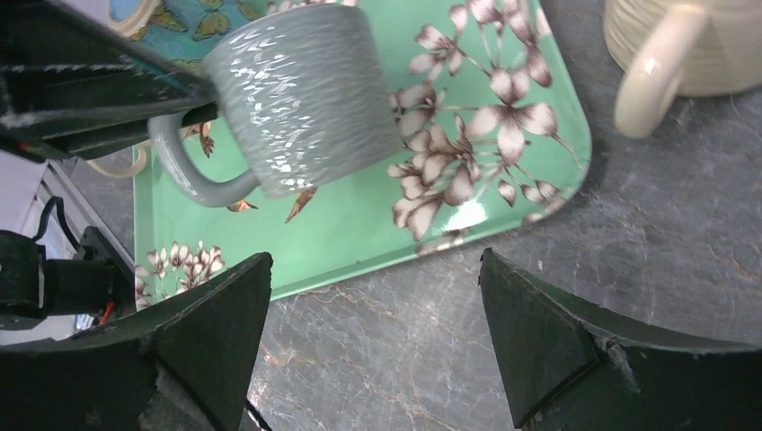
Distance from the fingertips to the pale grey-green ribbed mug seen at column 292, row 67: 10 cm.
Ignoring sideways offset, the cream mug seen at column 684, row 44 is ahead of the fingertips along the approach axis by 7 cm.
In the photo, the cream mug seen at column 684, row 44 is found to the right of the gripper.
